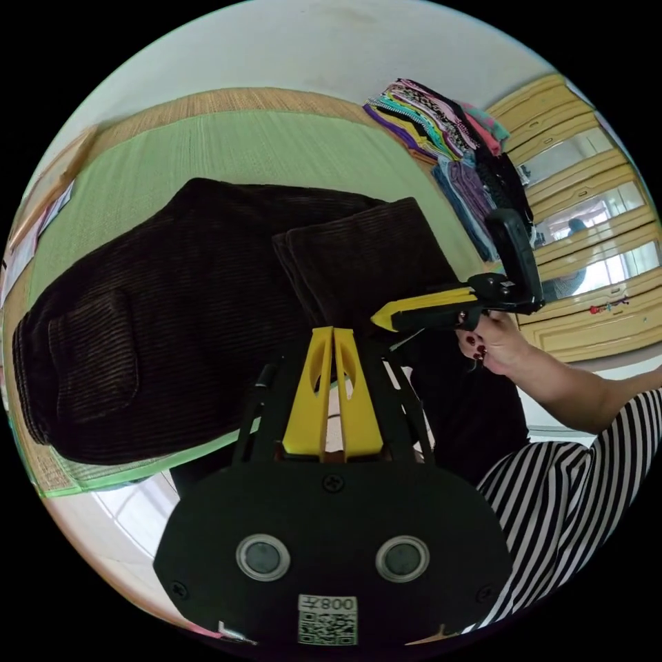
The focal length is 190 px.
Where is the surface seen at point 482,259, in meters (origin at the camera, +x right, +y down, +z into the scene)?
(0.574, -0.305, 0.578)

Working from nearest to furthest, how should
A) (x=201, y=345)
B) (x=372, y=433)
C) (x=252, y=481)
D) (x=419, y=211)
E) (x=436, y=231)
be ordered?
(x=252, y=481) < (x=372, y=433) < (x=201, y=345) < (x=419, y=211) < (x=436, y=231)

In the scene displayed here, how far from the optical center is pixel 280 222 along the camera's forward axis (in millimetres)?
248

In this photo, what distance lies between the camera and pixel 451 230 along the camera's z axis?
1.689ft

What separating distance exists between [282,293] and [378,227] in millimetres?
208

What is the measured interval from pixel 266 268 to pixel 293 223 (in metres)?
0.09

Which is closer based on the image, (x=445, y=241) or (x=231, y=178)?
(x=231, y=178)

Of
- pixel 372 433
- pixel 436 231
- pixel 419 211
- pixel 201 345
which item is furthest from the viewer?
pixel 436 231

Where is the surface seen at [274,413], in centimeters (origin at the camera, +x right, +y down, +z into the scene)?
(-2.4, 3.0, 7.3)

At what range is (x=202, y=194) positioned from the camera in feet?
0.64

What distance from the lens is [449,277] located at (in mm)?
349

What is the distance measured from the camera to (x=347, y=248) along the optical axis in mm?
278

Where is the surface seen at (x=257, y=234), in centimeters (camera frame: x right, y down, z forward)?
(-10.6, -14.6, 23.4)

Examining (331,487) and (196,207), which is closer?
(331,487)

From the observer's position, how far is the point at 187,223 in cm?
18.9

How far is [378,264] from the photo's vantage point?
29.7 centimetres

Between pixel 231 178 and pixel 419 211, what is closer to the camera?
pixel 231 178

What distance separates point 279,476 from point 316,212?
1.079 ft

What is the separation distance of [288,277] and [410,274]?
214mm

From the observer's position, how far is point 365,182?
0.38 m

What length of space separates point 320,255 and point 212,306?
159 mm

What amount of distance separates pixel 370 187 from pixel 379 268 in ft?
0.88

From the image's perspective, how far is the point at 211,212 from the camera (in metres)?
0.20
